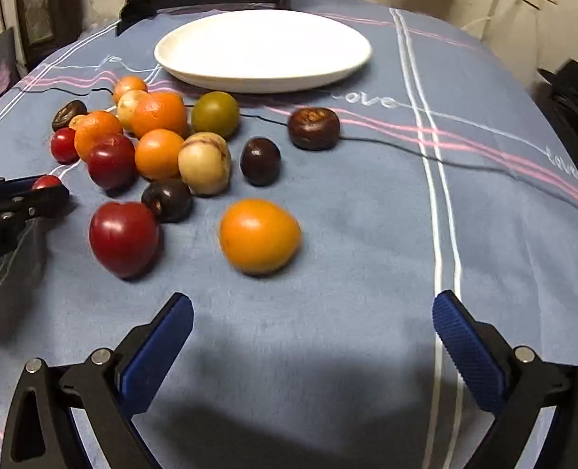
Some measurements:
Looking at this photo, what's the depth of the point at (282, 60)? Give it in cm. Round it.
29 cm
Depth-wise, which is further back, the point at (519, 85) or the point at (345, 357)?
The point at (519, 85)
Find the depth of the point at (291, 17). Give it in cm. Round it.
34 cm
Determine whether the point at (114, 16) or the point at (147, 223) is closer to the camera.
The point at (147, 223)
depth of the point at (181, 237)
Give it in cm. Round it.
16 cm
